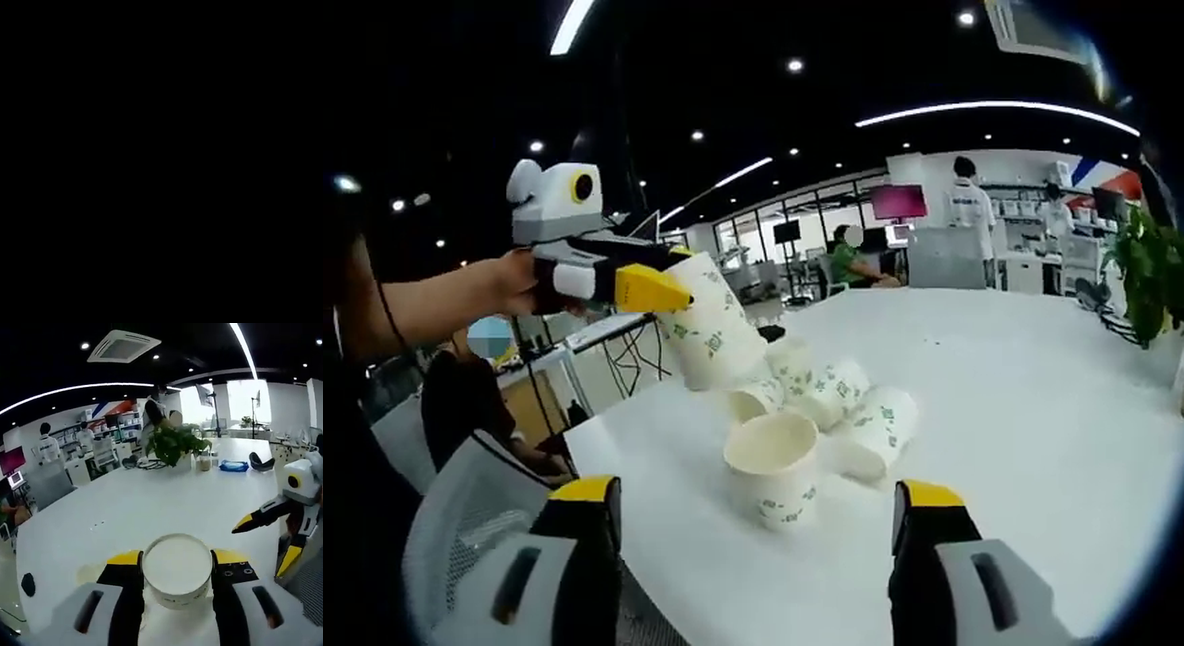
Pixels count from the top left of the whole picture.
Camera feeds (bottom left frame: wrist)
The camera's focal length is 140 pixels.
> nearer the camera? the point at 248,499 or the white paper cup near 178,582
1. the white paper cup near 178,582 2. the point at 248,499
1
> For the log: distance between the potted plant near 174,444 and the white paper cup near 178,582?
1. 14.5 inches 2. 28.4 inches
2
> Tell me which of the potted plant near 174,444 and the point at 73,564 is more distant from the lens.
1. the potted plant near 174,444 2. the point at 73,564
1
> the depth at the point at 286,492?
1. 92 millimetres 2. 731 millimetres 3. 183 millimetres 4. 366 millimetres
3
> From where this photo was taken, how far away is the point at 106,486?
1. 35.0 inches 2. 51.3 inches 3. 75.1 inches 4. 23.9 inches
1
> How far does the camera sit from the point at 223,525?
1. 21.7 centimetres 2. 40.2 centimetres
2
